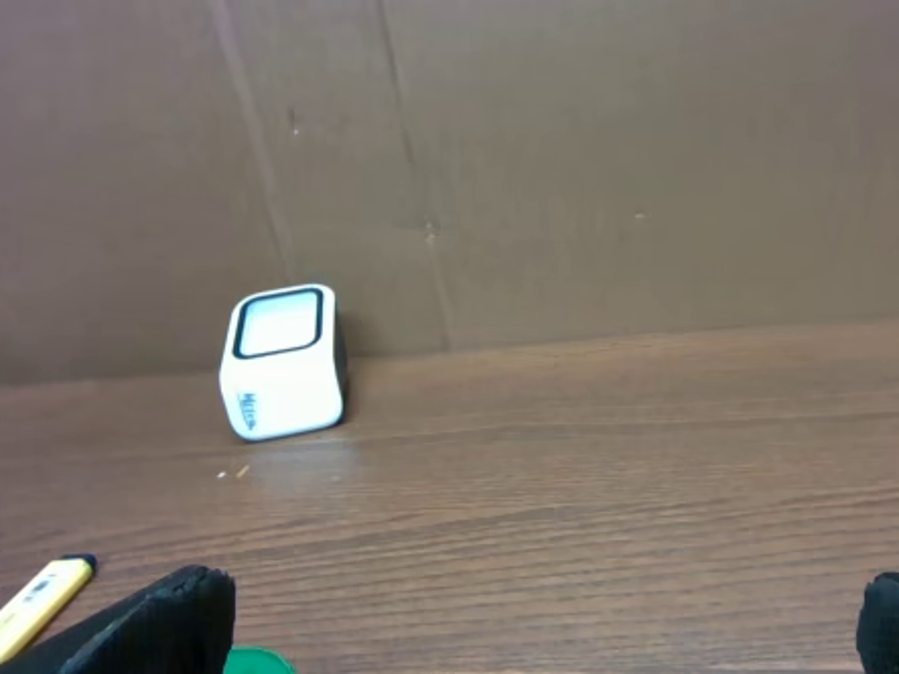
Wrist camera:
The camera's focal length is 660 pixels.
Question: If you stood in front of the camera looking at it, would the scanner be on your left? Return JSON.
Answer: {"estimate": "no"}

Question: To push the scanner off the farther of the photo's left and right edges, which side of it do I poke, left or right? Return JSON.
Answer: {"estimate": "left"}

